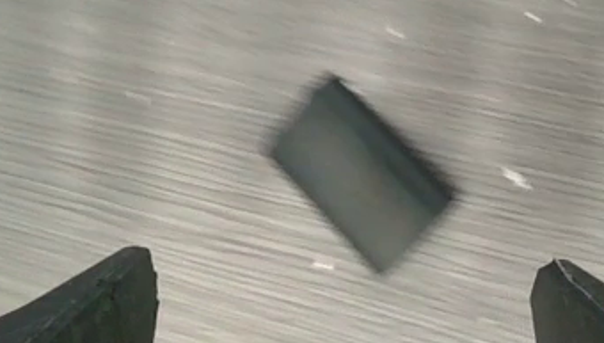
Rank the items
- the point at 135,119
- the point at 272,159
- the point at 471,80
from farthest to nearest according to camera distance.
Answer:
the point at 135,119
the point at 272,159
the point at 471,80

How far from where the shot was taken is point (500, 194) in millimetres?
248

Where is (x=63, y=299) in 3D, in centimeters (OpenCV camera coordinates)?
(-3.4, 1.9, 11.4)

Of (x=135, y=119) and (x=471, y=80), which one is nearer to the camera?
(x=471, y=80)

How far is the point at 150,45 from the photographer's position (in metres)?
0.292

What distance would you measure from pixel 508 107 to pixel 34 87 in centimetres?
18.9

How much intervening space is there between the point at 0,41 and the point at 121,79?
5.9 cm

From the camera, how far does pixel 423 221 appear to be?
255 mm

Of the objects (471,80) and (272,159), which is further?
(272,159)

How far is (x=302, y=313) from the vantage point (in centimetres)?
28.7

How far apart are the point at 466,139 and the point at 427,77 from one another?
0.024 meters

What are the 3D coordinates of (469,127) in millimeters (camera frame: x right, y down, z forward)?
(55, -15, 248)

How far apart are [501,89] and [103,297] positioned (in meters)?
0.162

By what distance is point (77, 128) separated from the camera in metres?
0.313

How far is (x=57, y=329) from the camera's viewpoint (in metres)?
0.101

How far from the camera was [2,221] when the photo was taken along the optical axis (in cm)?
33.8

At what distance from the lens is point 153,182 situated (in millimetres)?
303

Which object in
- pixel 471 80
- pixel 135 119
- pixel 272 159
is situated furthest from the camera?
pixel 135 119

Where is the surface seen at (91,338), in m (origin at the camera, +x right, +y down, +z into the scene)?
(-0.030, 0.024, 0.113)

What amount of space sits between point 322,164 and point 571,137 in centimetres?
8.3

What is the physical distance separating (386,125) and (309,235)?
51 mm

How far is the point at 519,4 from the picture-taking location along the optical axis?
23.5cm
